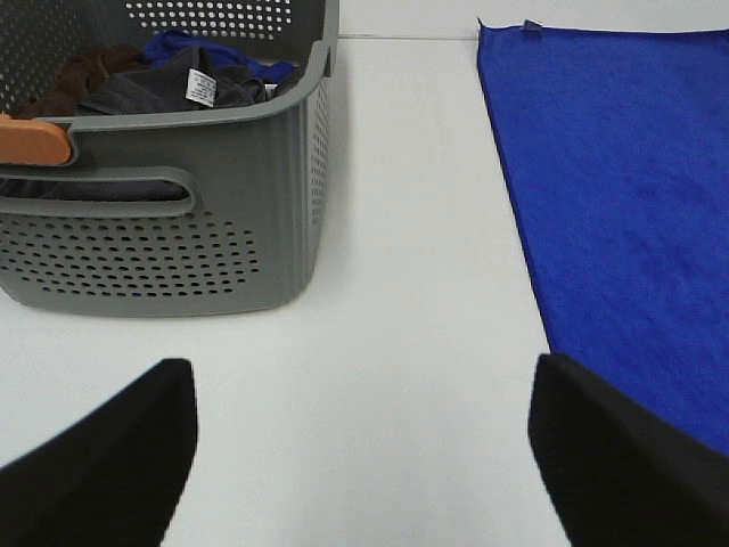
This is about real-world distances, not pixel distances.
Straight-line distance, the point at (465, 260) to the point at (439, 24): 38.5 centimetres.
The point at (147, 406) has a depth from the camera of 9.5 centimetres.
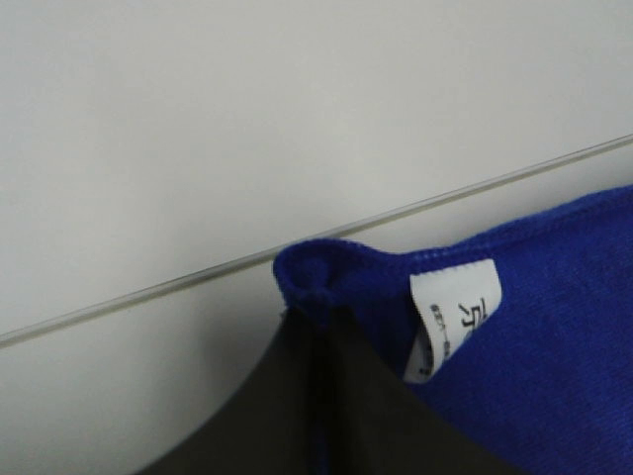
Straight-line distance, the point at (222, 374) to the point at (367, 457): 9.4 centimetres.
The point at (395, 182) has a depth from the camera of 18.6 centimetres.
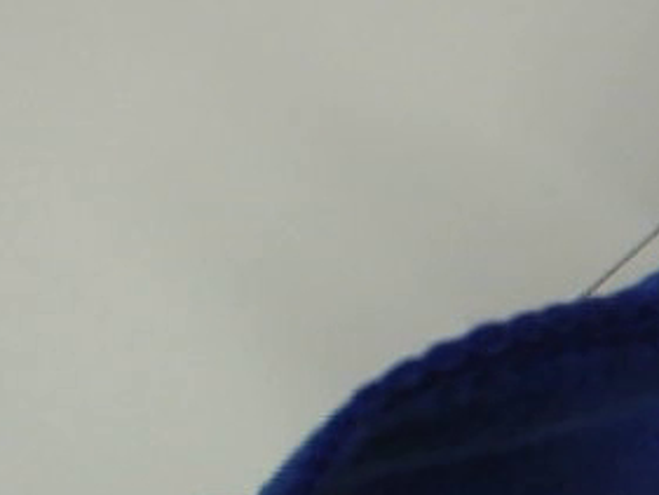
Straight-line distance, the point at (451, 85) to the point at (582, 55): 7.7 centimetres.
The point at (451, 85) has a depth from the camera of 70.4 centimetres.
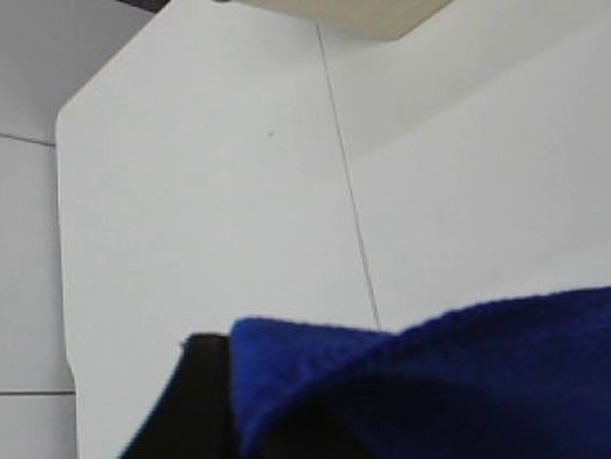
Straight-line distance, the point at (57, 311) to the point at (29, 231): 13.3 centimetres.
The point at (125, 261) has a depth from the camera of 109.9 centimetres.
